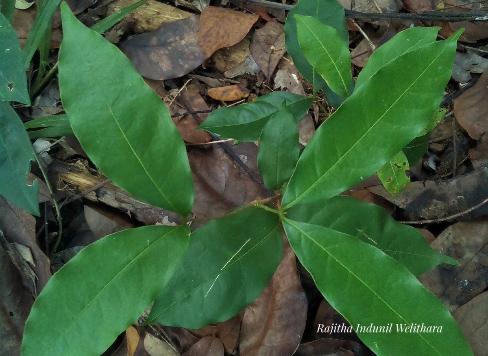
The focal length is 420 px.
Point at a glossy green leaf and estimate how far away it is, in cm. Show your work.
Pixel: (373, 124)
Opposite edges: (284, 207), (459, 34)
Apparent size = √((459 − 284)² + (207 − 34)²) = 246 px
True size ≈ 14.7 cm
Distance = focal length × true size ÷ apparent size = 420 × 14.7 ÷ 246 = 25.1 cm
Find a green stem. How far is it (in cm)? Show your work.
Pixel: (53, 202)
Opposite edges: (36, 153), (55, 251)
Apparent size = √((55 − 36)² + (251 − 153)²) = 100 px
True size ≈ 9.2 cm
Distance = focal length × true size ÷ apparent size = 420 × 9.2 ÷ 100 = 38.6 cm
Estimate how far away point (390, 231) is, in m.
0.318
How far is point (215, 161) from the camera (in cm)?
39.7
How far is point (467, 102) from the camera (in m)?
0.417
